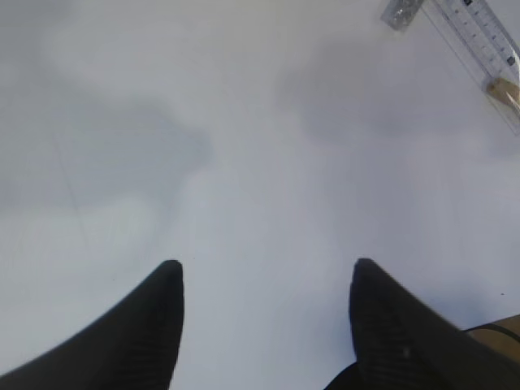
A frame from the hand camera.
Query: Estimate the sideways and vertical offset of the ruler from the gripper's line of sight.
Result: 14.1 cm to the right and 7.4 cm up.
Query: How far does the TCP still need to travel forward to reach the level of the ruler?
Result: Roughly 20.2 cm.
